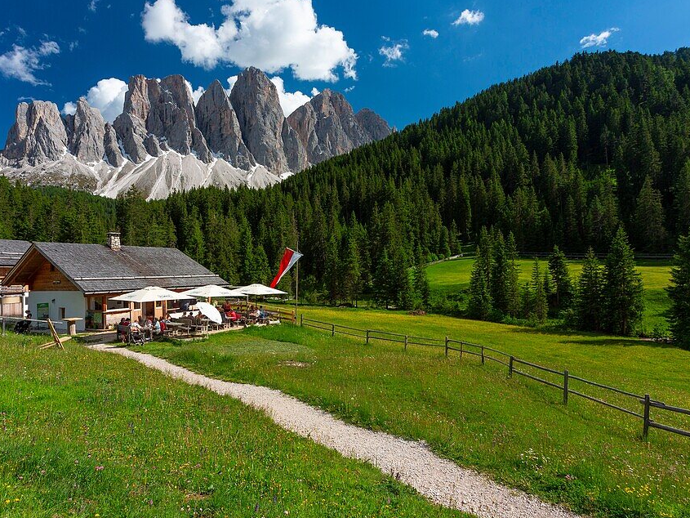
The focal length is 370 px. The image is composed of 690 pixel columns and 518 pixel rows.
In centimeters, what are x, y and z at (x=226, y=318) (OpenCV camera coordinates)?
(-1056, 533, 3198)

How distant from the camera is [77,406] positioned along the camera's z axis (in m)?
9.08

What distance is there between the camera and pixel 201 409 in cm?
1025

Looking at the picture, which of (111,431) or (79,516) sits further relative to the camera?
(111,431)

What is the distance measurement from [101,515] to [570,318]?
177ft

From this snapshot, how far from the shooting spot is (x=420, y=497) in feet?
23.9

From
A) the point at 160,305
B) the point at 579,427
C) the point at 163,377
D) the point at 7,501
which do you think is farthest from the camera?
the point at 160,305

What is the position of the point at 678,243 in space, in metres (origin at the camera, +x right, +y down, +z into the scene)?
(35.03, -1.44, 40.76)

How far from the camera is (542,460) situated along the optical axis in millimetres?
9217

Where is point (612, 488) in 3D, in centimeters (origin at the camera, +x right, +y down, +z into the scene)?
(562, 488, 795)

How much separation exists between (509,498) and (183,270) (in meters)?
38.7

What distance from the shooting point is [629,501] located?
7.43m

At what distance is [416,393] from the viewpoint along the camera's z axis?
14423 millimetres

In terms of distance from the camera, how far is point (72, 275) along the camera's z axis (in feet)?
91.0

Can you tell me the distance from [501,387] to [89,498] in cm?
1520

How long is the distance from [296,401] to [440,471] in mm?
6258

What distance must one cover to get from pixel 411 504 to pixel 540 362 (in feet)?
76.2

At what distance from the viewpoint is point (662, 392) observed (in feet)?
64.2

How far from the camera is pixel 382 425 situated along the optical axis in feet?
37.2

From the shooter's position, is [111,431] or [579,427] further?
[579,427]

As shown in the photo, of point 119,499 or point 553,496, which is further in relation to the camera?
point 553,496

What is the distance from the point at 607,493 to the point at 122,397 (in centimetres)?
1215

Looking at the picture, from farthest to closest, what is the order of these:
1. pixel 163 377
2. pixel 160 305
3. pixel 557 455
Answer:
pixel 160 305
pixel 163 377
pixel 557 455
